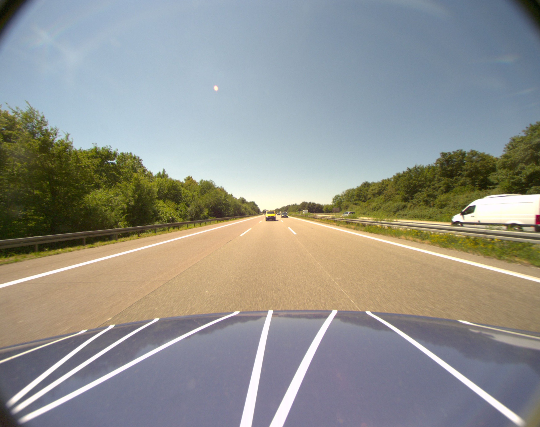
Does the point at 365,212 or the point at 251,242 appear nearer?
the point at 251,242

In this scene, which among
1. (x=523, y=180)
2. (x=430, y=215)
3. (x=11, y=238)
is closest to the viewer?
(x=11, y=238)

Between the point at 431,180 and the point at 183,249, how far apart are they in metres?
53.2

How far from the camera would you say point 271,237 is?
12509mm

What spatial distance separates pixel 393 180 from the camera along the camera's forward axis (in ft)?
198

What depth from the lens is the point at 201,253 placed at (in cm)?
801

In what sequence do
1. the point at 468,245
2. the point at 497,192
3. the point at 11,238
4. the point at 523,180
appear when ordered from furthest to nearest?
1. the point at 497,192
2. the point at 523,180
3. the point at 11,238
4. the point at 468,245

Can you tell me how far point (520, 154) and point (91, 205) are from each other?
1886 inches

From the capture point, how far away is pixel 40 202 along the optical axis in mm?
11302

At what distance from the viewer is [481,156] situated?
116 feet

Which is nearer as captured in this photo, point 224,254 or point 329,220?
point 224,254

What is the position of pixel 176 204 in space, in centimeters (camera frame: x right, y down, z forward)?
(-1850, -210, 3724)

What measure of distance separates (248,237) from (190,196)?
33347mm

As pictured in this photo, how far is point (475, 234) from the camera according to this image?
23.7 ft

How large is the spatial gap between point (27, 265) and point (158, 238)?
6829 mm

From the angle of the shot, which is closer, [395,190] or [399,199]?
[399,199]

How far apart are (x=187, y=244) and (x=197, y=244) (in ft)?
1.89

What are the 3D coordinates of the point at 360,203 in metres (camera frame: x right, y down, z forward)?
(33.13, -4.52, 70.37)

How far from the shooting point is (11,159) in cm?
1041

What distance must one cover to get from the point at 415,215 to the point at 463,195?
8216 millimetres

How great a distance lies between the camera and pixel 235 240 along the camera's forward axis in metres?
11.4

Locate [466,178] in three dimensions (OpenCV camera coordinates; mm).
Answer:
(36765, -6853, 35574)

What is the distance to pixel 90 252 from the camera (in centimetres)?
884
